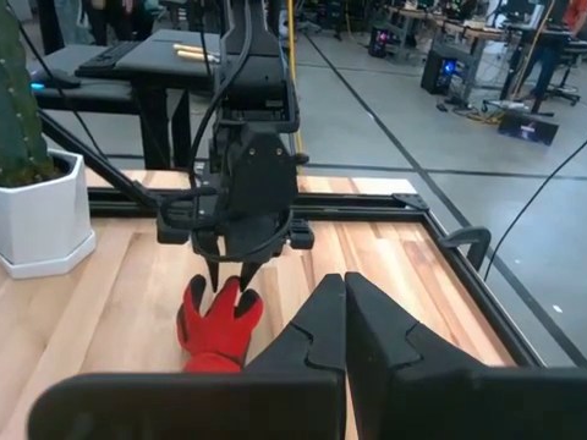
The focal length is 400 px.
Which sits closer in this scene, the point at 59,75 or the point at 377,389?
the point at 377,389

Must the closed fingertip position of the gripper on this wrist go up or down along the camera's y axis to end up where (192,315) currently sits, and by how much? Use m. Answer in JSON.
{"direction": "down", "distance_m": 0.089}

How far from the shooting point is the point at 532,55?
4.028 meters

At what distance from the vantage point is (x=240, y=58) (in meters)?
0.387

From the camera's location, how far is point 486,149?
11.903 feet

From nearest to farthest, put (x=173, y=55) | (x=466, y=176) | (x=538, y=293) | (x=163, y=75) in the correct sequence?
1. (x=163, y=75)
2. (x=173, y=55)
3. (x=538, y=293)
4. (x=466, y=176)

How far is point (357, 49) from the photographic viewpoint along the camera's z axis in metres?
7.087

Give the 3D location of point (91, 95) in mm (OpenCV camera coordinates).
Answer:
(-527, -323, 1041)

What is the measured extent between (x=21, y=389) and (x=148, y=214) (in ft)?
1.113

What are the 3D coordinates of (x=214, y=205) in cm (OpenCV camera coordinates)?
(-8.8, -1.6, 44.7)

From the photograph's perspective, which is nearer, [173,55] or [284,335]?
[284,335]

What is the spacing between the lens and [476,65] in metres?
4.763

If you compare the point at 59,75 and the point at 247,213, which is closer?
the point at 247,213

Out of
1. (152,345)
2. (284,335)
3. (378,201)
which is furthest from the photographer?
(378,201)

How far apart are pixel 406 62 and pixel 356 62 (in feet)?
3.138

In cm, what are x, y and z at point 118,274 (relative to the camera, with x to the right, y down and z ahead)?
(-25.2, 7.8, 57.3)

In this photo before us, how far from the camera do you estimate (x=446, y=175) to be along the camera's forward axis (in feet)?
10.076

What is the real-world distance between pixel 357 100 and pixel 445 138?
1.256 meters

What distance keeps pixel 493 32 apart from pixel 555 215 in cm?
286.2

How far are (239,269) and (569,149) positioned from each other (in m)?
4.314

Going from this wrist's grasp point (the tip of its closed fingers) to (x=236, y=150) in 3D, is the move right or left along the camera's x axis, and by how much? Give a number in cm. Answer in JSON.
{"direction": "left", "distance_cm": 6.5}

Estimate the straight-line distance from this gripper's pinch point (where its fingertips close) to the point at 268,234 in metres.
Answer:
0.293

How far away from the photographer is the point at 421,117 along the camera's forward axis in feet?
13.922

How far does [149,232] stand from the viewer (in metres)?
0.662

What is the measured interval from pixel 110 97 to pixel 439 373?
1170mm

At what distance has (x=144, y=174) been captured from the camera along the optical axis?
2.674 feet

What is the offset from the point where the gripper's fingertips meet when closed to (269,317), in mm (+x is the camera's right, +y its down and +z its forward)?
(-45, 111, 420)
